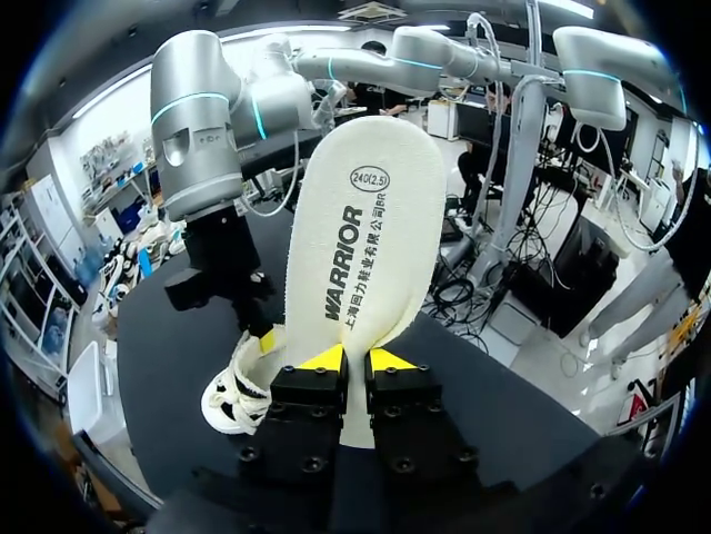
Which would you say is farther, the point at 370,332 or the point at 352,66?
the point at 352,66

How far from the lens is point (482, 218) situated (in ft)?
3.730

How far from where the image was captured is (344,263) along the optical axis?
0.106m

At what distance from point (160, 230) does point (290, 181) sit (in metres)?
1.292

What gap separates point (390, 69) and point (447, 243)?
927mm

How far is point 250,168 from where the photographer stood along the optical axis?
1159 mm

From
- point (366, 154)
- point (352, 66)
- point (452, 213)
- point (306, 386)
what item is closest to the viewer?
point (306, 386)

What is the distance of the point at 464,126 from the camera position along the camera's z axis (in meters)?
1.044

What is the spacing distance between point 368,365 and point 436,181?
3.35 inches

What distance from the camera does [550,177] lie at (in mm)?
864

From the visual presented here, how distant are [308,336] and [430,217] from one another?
0.275ft

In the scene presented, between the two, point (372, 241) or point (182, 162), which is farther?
point (182, 162)

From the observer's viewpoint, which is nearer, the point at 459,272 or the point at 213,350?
the point at 213,350

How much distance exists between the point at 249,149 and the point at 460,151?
3.092m

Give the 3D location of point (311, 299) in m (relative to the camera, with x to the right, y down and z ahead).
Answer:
(-0.023, 0.019, 0.113)

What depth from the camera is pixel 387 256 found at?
0.102 meters

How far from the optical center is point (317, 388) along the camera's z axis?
70mm

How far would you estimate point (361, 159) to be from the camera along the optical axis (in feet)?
0.318

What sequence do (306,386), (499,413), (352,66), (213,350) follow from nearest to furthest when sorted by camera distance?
(306,386), (499,413), (213,350), (352,66)

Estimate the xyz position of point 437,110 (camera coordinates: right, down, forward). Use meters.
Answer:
(1.339, -2.543, 3.207)

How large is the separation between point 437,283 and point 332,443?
4.101 feet

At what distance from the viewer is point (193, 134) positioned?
0.156 m

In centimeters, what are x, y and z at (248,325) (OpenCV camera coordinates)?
(-14.2, 8.3, 27.4)
